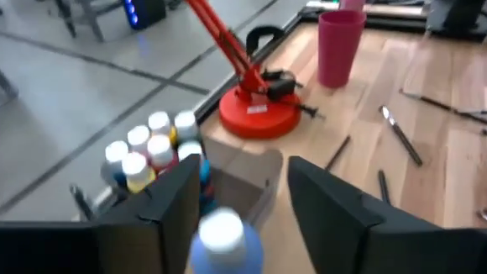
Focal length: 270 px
1. In which direction, right or left, would the dark red cup travel across the frame if it were taken away from the middle?
right
2. Should the camera pan left to bring the dark red cup to the centre of the shot?
no
3. Reading the photo as a north-up map, which of the dark red cup or the white cap near x=222, y=236 would you reach first when walking in from its northern edge?
the dark red cup
